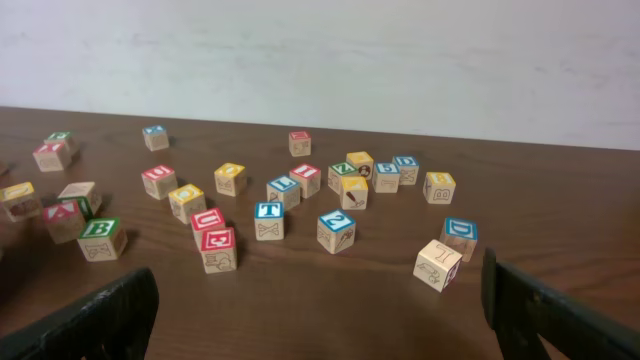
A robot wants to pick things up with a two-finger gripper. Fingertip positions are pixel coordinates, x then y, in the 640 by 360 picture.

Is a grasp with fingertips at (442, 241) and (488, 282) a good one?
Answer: No

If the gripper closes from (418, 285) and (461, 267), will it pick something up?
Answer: Yes

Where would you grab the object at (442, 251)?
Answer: [[415, 251], [460, 295]]

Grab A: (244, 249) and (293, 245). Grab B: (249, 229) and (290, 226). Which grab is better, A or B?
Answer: B

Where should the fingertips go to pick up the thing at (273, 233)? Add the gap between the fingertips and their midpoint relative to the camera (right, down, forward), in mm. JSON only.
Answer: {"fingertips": [[246, 228], [292, 226]], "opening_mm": 51, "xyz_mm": [-52, 54, 362]}

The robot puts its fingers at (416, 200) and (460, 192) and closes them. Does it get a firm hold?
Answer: Yes

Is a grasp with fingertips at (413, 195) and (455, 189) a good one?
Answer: Yes

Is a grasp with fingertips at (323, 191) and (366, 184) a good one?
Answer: Yes

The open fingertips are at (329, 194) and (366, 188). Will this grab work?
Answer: Yes

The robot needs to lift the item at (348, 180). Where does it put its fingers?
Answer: [[326, 194], [369, 189]]

